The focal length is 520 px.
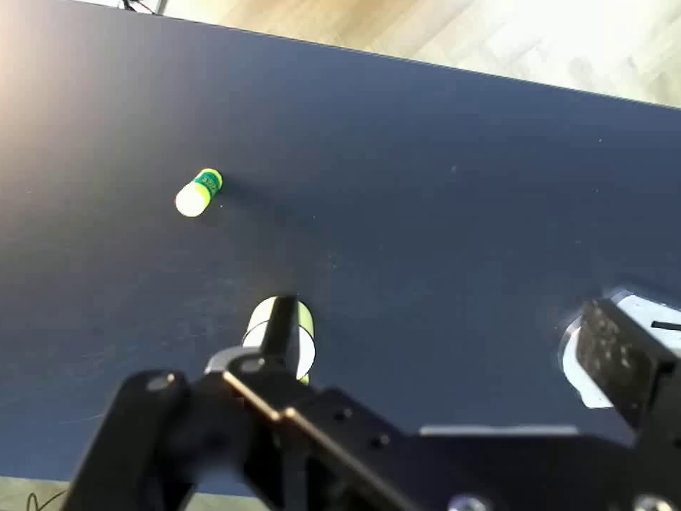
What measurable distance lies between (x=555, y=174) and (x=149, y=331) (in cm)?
60.1

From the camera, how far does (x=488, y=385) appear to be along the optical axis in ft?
2.64

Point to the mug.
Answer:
[307, 348]

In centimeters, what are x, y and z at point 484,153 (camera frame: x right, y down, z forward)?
(18.7, -13.3, 67.7)

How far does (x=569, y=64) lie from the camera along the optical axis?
1.67 metres

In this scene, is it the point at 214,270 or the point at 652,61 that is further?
the point at 652,61

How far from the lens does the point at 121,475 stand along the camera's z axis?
0.274 feet

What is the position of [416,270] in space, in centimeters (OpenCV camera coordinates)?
(10.7, 2.1, 73.0)

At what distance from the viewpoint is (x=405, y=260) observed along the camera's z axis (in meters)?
0.72

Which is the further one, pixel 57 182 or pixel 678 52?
pixel 678 52

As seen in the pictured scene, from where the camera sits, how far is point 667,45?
1658 mm

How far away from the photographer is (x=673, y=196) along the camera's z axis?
2.334ft

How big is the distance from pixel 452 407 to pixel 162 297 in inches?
18.48

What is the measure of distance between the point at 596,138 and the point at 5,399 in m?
0.91

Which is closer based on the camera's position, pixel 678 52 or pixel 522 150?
pixel 522 150

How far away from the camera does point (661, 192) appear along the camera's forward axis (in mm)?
708

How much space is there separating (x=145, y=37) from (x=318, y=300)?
1.294 ft

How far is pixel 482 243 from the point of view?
2.366ft
